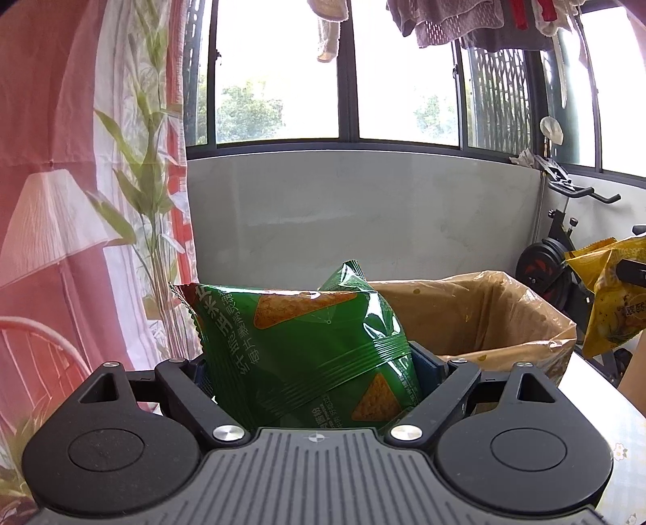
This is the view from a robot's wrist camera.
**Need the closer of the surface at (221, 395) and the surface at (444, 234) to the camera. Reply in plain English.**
Looks like the surface at (221, 395).

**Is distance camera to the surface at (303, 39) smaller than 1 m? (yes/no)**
No.

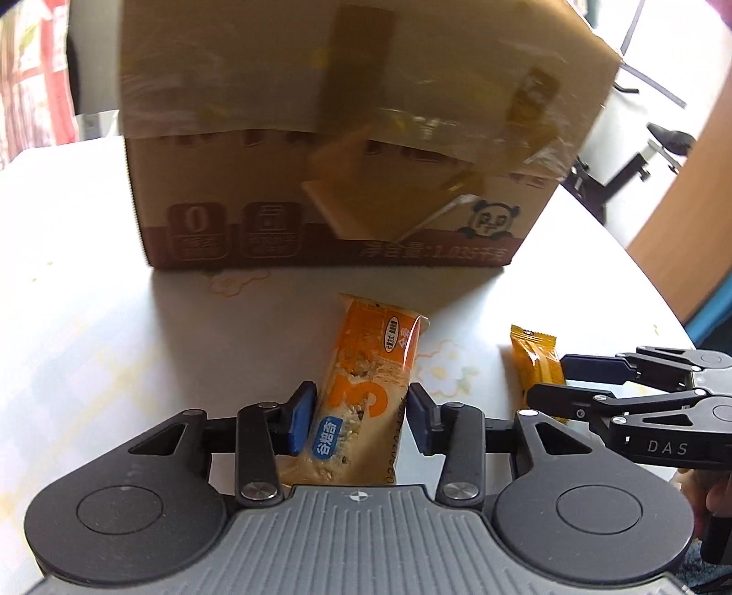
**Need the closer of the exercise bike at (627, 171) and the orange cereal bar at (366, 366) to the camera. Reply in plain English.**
Looks like the orange cereal bar.

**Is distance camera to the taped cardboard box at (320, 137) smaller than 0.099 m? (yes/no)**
No.

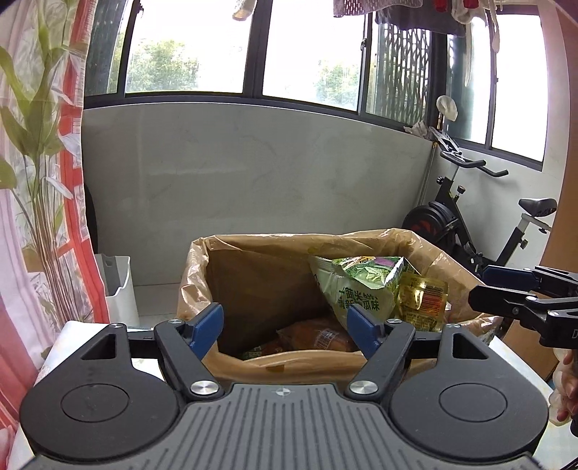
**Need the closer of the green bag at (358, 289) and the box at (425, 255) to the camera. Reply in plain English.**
Looks like the green bag.

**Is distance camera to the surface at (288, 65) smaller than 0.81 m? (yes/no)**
No.

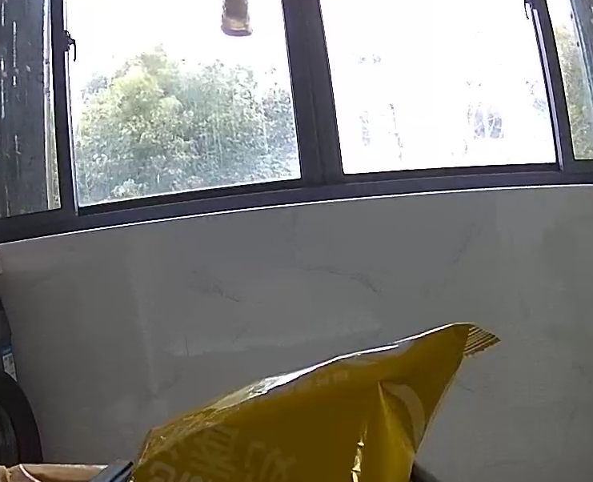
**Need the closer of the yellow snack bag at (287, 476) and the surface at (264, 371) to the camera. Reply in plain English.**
Looks like the yellow snack bag at (287, 476).

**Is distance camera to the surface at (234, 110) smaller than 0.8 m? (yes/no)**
No.

